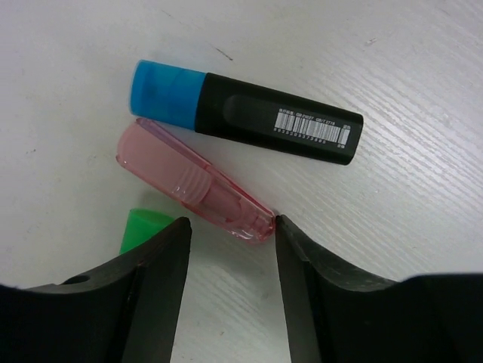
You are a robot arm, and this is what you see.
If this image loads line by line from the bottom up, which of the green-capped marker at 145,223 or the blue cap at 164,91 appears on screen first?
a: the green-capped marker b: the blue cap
a

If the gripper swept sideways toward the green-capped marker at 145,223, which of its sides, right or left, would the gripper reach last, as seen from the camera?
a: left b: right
a

